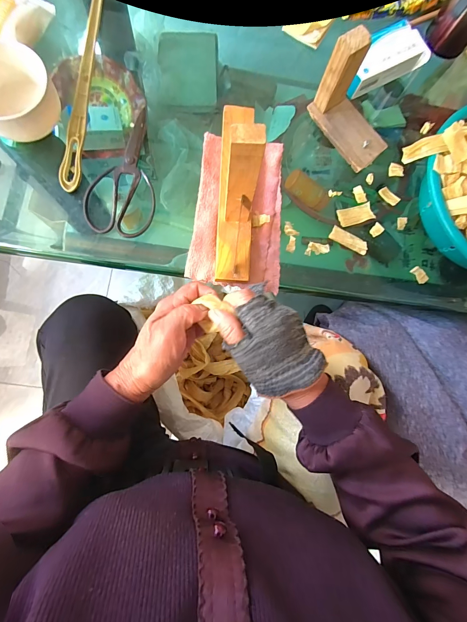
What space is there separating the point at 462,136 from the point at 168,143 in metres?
0.566

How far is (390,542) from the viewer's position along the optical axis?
0.269m

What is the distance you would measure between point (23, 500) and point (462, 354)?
590 mm

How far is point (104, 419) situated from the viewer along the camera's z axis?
27.7 cm

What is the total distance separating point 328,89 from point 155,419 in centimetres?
55.8

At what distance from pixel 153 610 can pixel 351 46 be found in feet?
1.863

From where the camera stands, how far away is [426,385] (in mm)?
440

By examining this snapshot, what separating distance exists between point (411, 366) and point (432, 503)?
0.223m

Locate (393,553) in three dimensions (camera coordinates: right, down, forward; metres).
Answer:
(0.145, 0.220, 0.265)

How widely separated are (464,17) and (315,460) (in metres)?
0.698

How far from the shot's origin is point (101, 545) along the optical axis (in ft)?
0.604

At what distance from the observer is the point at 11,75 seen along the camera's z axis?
0.419 metres

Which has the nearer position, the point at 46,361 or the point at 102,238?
the point at 46,361

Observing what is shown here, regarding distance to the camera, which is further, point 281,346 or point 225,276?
point 225,276

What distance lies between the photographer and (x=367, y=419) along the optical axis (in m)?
0.285

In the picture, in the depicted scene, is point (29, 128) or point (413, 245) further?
point (413, 245)

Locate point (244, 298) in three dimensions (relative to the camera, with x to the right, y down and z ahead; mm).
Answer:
(10, -11, 274)

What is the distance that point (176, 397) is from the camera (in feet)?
1.576

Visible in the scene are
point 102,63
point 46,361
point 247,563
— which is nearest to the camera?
point 247,563

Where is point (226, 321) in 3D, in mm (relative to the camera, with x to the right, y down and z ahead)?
(-7, 10, 282)

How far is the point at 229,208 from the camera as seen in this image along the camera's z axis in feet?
1.214

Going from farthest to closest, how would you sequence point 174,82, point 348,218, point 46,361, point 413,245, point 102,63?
point 413,245, point 174,82, point 102,63, point 348,218, point 46,361

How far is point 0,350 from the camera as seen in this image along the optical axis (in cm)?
79.4
